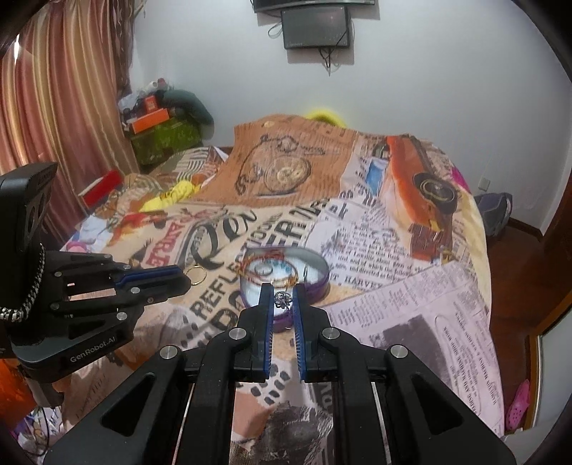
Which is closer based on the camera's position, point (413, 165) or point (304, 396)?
point (304, 396)

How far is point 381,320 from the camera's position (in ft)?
0.677

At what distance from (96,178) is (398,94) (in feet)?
7.352

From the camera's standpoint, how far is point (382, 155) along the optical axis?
63.1 cm

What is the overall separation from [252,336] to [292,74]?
4.960 ft

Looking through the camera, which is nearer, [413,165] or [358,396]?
[358,396]

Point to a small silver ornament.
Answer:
[282, 299]

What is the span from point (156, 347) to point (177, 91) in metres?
1.718

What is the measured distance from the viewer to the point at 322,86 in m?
1.132

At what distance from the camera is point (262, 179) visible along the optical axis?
0.590m

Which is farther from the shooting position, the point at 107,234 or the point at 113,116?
the point at 113,116

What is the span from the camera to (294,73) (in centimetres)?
112.9

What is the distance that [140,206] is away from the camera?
0.765 m

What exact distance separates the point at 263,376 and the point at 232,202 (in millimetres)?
535

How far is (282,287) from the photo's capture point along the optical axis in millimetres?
236

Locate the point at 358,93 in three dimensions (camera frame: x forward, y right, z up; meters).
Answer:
(1.078, 0.484, 0.867)

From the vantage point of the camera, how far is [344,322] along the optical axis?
211 millimetres

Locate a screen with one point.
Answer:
(315, 26)

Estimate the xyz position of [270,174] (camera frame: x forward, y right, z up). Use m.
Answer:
(0.595, -0.023, 0.171)

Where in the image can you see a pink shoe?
(518, 408)

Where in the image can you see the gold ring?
(204,277)
